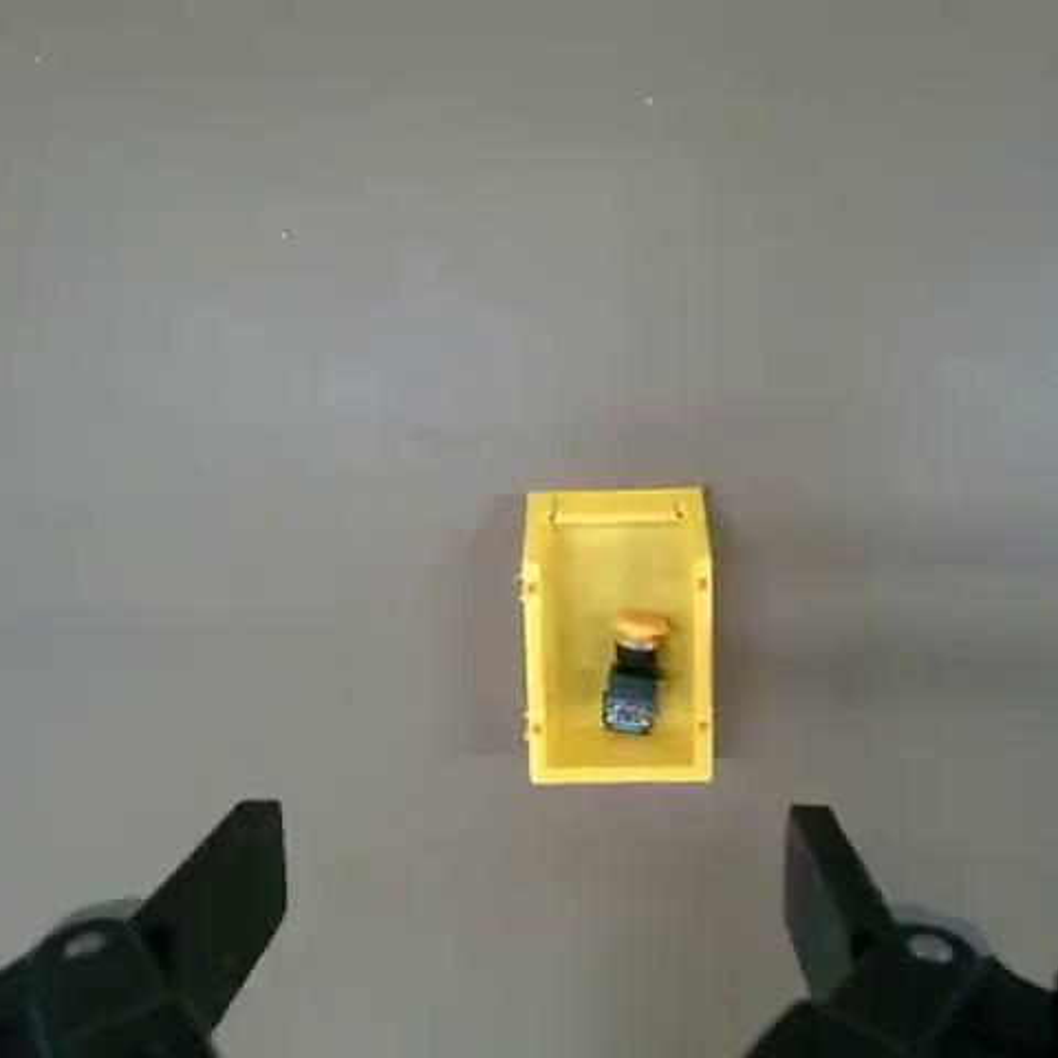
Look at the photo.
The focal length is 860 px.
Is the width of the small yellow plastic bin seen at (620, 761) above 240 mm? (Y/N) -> N.
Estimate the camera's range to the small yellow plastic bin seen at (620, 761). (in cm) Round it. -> Around 55 cm.
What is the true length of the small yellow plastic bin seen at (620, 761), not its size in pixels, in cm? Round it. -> Around 19 cm.
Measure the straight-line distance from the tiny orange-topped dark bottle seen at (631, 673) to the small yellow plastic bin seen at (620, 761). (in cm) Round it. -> Around 6 cm.
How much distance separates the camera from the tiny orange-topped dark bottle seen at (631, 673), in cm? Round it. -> Around 58 cm.
